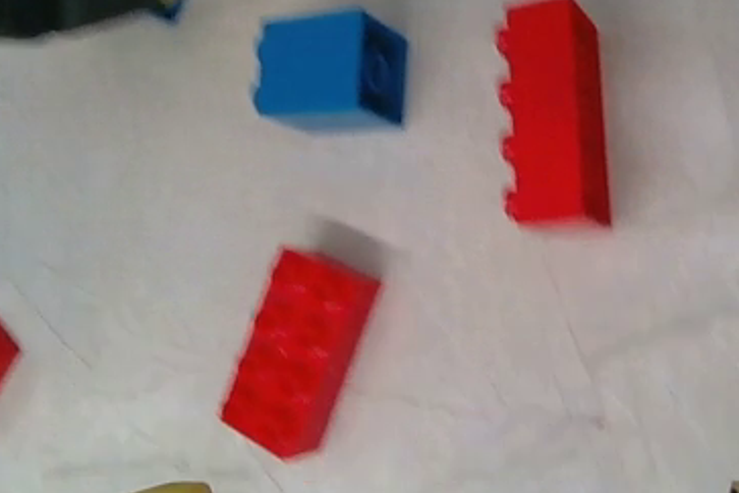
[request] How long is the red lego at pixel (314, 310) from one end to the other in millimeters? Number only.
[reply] 65
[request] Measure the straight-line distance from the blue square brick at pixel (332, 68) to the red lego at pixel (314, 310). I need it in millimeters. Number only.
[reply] 77
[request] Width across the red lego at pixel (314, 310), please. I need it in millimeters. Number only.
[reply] 33
